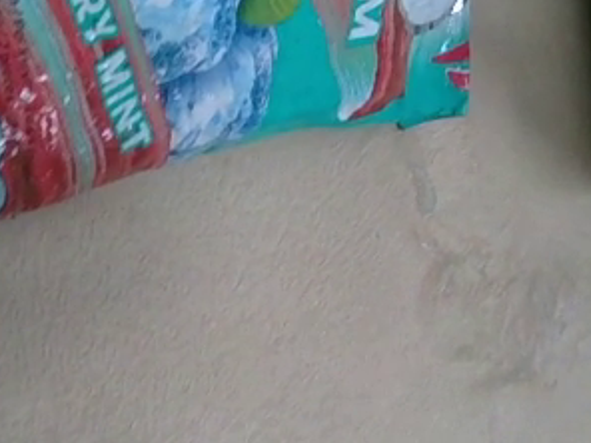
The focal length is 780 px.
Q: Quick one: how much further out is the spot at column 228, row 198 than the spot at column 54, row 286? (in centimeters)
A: 3.0cm
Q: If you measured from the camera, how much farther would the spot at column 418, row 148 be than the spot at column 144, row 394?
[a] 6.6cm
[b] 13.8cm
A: [a]
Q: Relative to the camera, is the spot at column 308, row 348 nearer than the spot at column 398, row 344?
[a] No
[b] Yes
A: [b]
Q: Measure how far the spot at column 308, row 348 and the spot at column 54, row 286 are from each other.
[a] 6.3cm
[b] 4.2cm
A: [a]
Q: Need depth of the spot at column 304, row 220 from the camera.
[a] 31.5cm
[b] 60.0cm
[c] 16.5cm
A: [c]
